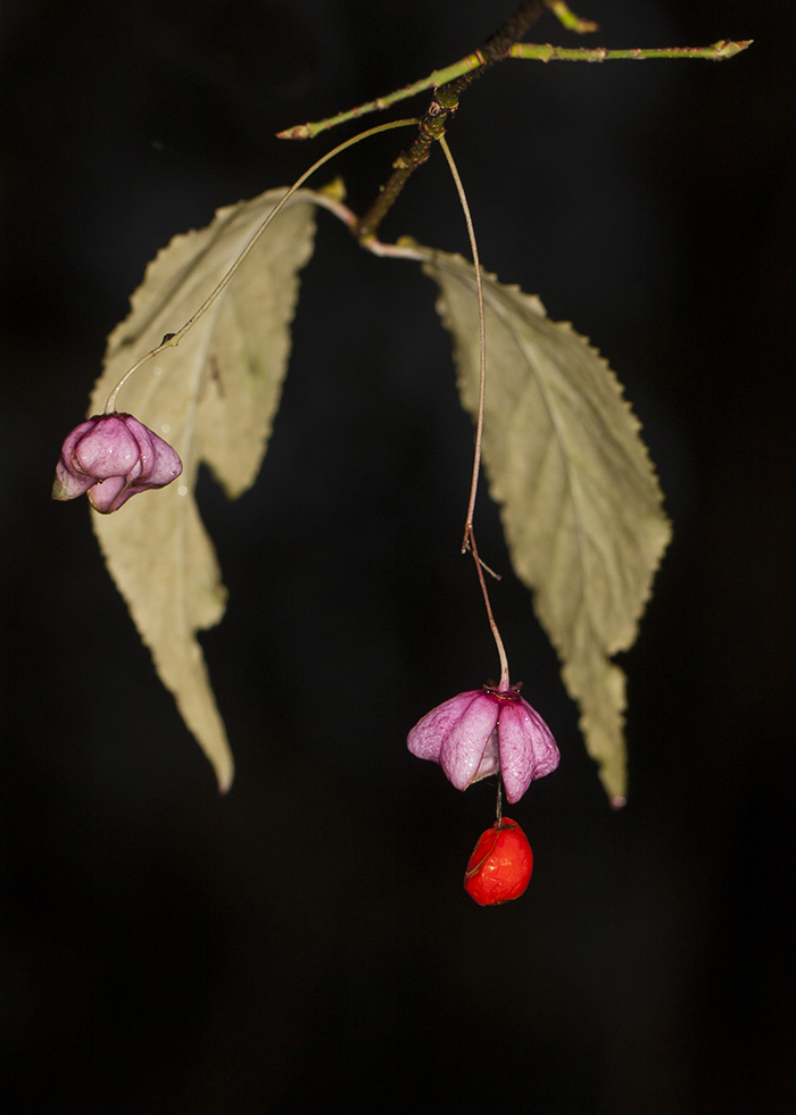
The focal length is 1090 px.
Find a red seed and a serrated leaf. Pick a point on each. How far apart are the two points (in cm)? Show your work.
Red seed: pixel (499, 865), depth: about 10.2 cm
Serrated leaf: pixel (199, 426), depth: about 13.0 cm
Gap in the image plane: about 5.6 cm
Depth gap = 13.0 - 10.2 = 2.8 cm
Total distance = sqrt(gap in the image plane^2 + depth gap^2) = sqrt(5.6^2 + 2.8^2) = 6.3 cm
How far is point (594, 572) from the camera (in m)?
0.128
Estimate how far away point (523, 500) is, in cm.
12.9
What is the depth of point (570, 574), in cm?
12.9
